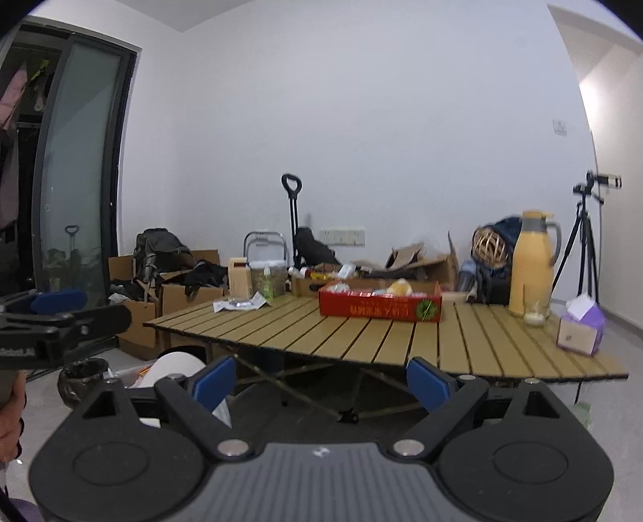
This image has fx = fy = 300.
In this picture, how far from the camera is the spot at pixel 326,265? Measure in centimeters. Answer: About 133.1 cm from the camera.
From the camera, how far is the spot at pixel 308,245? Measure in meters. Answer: Approximately 1.441 m.
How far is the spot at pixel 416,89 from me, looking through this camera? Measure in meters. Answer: Maybe 1.306 m.
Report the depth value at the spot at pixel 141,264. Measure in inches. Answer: 66.1 in or so.
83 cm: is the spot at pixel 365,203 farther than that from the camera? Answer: Yes.
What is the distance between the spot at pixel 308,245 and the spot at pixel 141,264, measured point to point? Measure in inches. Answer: approx 44.6 in
